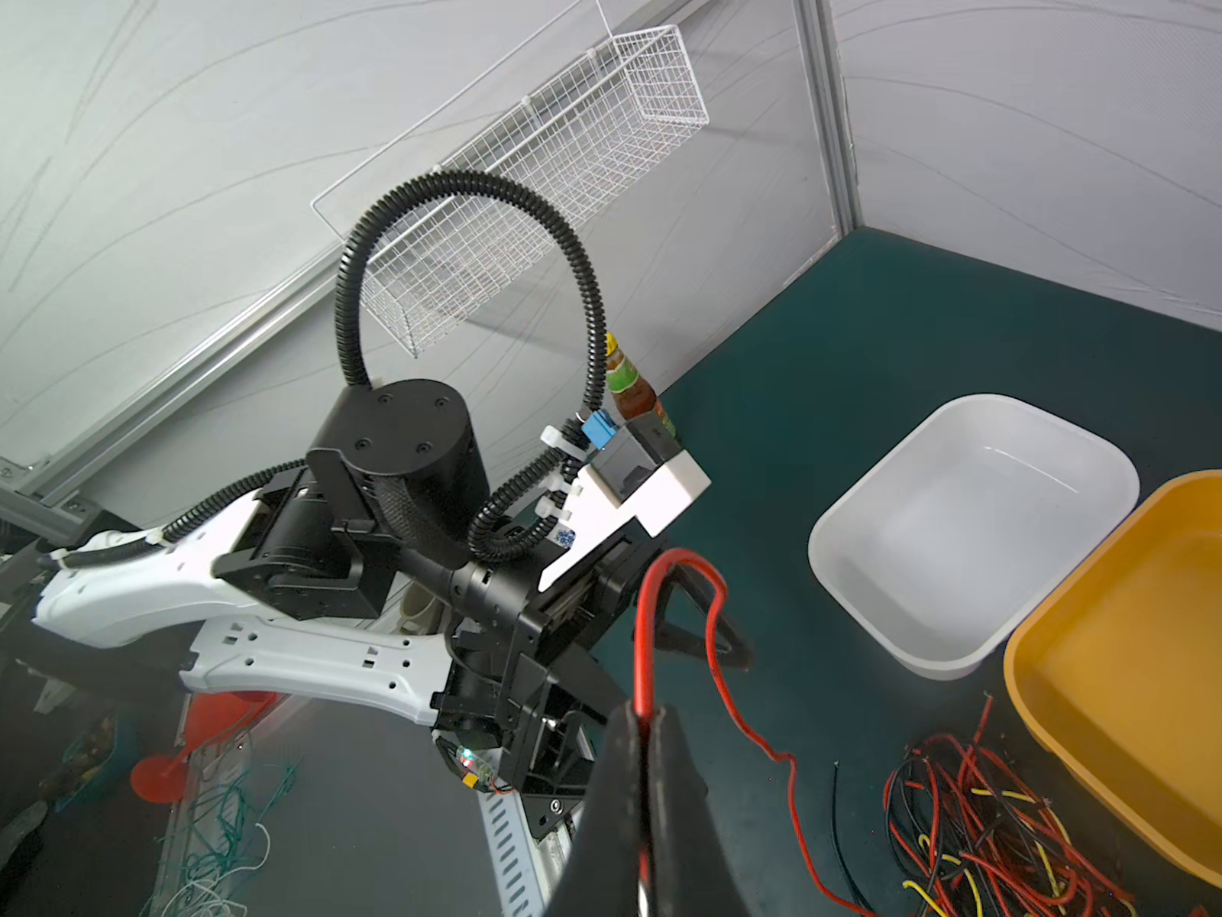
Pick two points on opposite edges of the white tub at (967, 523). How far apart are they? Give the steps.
Physical size: about 24.3 cm
Edge pixels: (864, 626), (1066, 421)
Apparent size = sqrt((1066 - 864)^2 + (626 - 421)^2) = 288 px
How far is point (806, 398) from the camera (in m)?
0.678
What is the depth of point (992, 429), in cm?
50.4
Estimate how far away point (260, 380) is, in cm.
57.6
